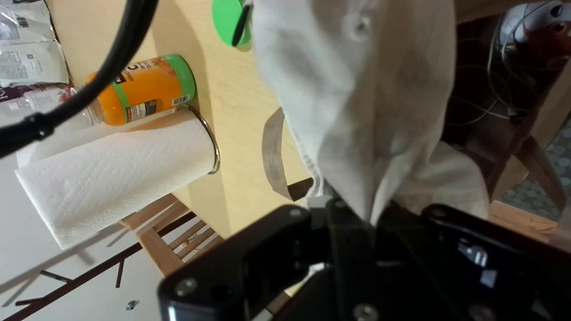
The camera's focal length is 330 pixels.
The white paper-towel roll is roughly 13.3 cm across.
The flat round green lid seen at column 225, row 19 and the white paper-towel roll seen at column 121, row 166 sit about 28.0 cm from each other.
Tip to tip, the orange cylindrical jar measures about 15.6 cm.
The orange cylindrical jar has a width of 8.5 cm.
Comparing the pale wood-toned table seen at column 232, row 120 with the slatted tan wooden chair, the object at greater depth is the slatted tan wooden chair.
